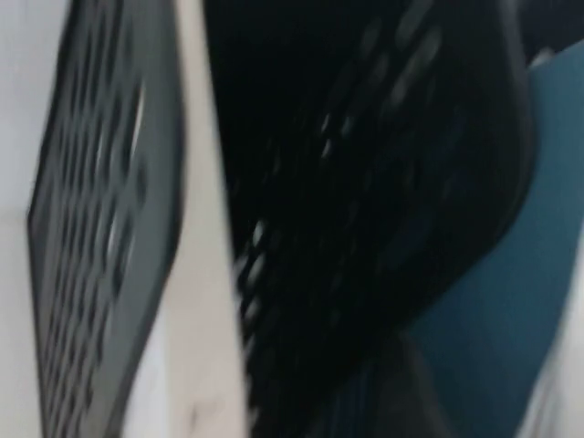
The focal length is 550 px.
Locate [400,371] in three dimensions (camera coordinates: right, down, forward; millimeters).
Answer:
(18, 24, 90)

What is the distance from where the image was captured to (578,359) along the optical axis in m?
0.111

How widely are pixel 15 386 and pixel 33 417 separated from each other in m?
0.019

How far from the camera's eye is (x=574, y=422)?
4.41 inches

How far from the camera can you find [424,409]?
0.253 feet

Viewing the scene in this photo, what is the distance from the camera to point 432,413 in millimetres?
76

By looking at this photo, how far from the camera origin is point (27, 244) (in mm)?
327

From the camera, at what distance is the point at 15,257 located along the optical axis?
32.1 cm

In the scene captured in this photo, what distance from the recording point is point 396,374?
90 millimetres

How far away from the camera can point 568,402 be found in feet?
0.374

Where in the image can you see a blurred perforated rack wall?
(101, 228)

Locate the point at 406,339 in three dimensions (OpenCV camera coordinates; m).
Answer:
(0.022, 0.021, 0.101)
